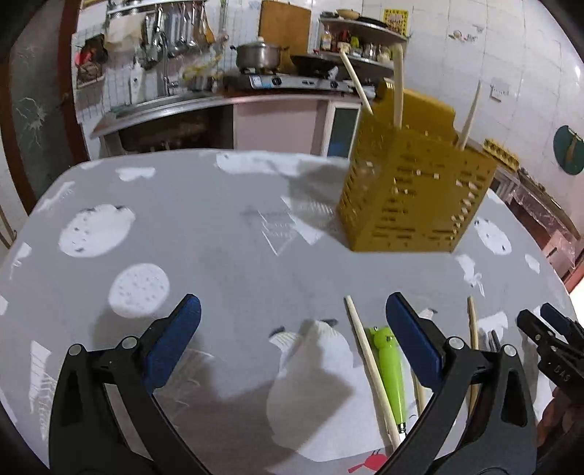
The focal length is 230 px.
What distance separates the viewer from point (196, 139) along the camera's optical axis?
0.961m

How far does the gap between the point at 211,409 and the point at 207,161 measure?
0.319m

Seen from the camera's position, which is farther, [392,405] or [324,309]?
[324,309]

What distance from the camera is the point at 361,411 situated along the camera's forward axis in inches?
4.38

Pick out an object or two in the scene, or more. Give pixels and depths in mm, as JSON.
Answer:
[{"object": "wooden chopstick", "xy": [368, 362], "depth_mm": 140}, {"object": "green-handled utensil", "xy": [390, 380], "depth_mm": 126}, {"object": "yellow slotted utensil holder", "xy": [416, 190], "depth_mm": 178}, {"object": "grey patterned table", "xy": [218, 227], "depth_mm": 225}]

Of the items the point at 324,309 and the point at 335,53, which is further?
the point at 335,53

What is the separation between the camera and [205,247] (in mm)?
204

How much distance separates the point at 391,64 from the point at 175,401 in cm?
209.4

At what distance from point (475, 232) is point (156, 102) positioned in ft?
4.240

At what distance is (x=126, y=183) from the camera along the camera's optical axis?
266 millimetres

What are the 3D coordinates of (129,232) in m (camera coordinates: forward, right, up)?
(0.202, -0.179, 0.000)

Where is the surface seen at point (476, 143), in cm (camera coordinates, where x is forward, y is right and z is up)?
(107.5, 127.7, 61.6)

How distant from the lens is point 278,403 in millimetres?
114

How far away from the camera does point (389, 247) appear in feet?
0.733

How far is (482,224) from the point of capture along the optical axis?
0.299m

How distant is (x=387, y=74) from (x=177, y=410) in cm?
218.4

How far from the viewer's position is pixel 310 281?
191 mm

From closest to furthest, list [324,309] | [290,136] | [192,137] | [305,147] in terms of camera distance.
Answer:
[324,309] → [192,137] → [290,136] → [305,147]
